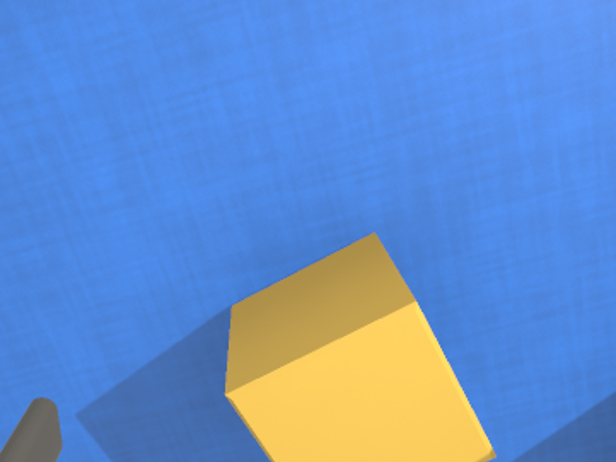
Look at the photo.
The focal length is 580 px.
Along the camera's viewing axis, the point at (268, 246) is 14.6 centimetres out.
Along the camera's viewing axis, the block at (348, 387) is 11.3 centimetres out.
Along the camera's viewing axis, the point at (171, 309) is 15.0 centimetres out.
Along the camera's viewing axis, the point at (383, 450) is 11.9 centimetres out.
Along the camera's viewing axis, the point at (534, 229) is 15.1 centimetres out.
